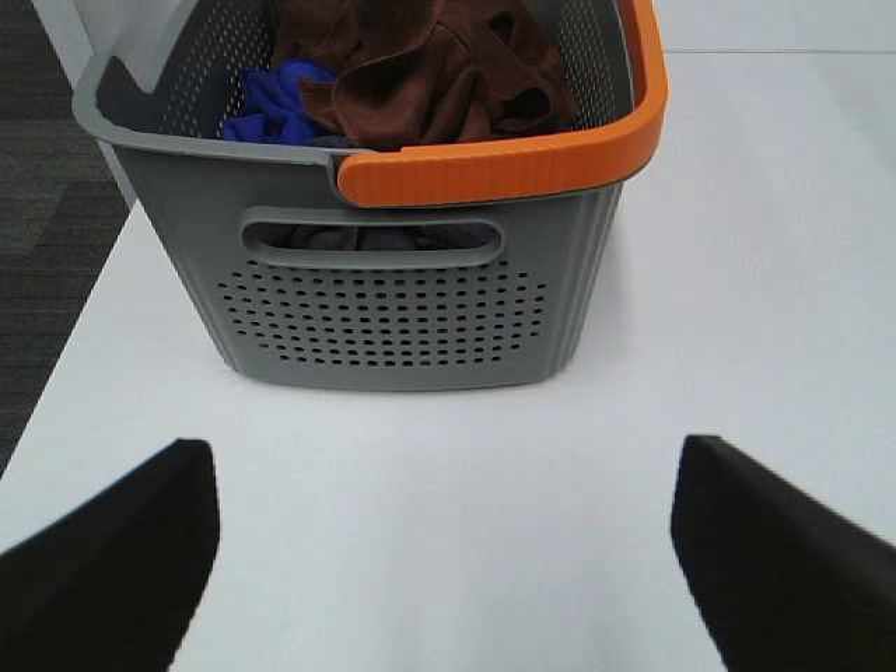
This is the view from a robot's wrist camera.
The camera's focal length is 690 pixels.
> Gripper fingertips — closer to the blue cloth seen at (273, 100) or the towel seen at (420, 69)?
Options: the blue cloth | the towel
the towel
